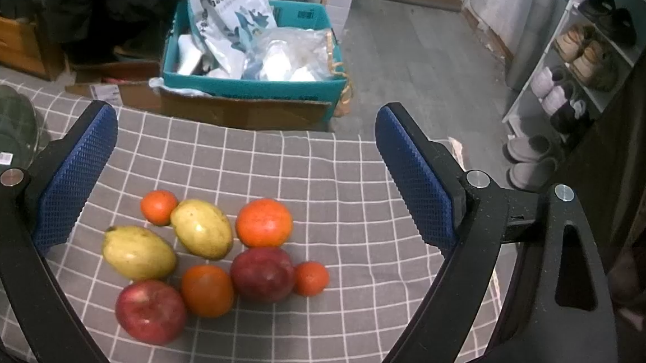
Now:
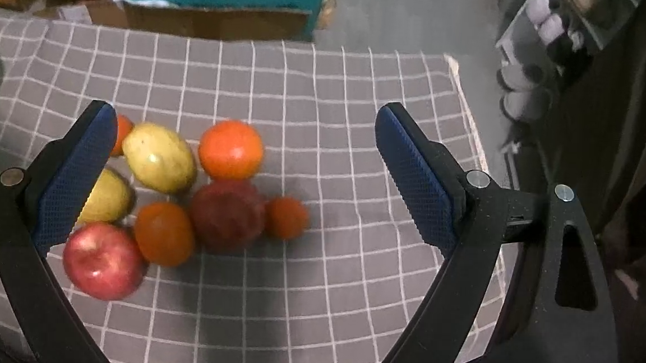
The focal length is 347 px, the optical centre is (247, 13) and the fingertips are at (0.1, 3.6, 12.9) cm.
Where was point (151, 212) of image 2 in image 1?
[197, 272]
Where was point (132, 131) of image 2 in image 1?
[179, 205]
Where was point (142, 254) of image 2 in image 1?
[189, 306]
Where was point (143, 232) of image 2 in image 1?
[189, 289]
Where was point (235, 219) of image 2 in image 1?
[271, 279]
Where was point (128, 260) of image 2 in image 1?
[178, 310]
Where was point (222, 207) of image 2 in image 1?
[259, 269]
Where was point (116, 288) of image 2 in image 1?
[166, 333]
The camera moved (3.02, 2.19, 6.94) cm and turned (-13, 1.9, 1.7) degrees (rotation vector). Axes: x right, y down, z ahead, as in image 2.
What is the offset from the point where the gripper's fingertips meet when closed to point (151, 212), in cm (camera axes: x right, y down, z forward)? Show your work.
Match in image 1: (197, 272)
Lens distortion: too large to triangulate
Estimated depth ≈ 25.7 cm
Right of the camera ≈ -8.4 cm
Down from the camera ≈ 17.2 cm
From the fingertips = (right, down, depth) - fingertips = (-8.4, 17.2, 25.7) - (0.1, 3.6, 12.9) = (-8.5, 13.6, 12.8) cm
Would the fingertips close on that exact spot? no
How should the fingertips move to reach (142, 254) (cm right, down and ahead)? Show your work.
Match in image 1: (189, 306)
Lens distortion: too large to triangulate
Estimated depth ≈ 23.6 cm
Right of the camera ≈ -9.1 cm
Down from the camera ≈ 20.7 cm
From the fingertips = (right, down, depth) - fingertips = (-9.1, 20.7, 23.6) - (0.1, 3.6, 12.9) = (-9.2, 17.1, 10.7) cm
Would the fingertips close on that exact spot? no
